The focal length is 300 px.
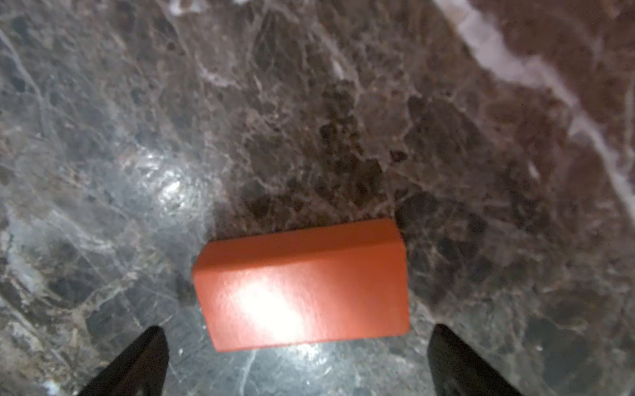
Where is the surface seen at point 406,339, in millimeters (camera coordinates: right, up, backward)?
(32, -47, -114)

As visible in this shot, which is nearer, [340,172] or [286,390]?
[340,172]

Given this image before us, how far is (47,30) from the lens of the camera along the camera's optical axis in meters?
0.07

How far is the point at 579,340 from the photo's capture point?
0.11m

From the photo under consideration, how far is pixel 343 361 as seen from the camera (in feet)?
0.39

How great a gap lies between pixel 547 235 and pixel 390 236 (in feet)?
0.17

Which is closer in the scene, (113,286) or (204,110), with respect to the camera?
(204,110)

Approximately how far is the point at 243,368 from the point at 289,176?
77mm

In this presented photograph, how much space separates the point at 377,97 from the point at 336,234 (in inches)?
1.50

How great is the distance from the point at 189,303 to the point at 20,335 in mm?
72

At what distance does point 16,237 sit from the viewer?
9.5cm

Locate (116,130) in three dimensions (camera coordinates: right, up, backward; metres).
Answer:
(-0.060, 0.019, -0.083)

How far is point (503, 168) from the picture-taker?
0.09 meters

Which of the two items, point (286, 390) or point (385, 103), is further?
point (286, 390)

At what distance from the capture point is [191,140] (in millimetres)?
84

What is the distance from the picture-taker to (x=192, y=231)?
0.10 metres

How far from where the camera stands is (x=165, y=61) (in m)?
0.08

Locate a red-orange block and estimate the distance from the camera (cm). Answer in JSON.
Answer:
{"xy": [302, 282], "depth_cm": 8.5}
